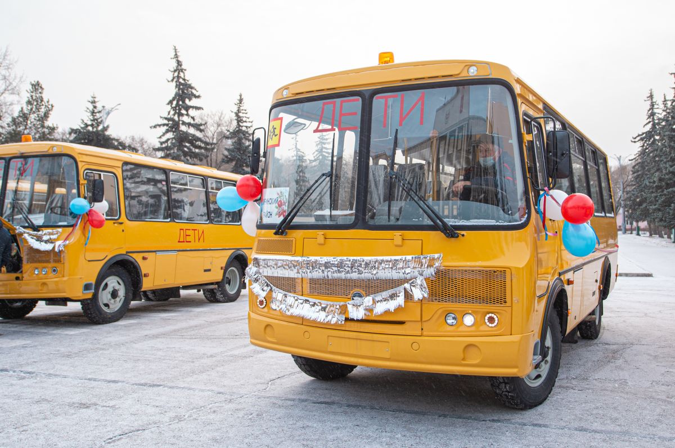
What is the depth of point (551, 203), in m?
5.105
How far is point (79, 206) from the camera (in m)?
9.328
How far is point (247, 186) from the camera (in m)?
6.051
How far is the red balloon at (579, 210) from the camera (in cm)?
505.9
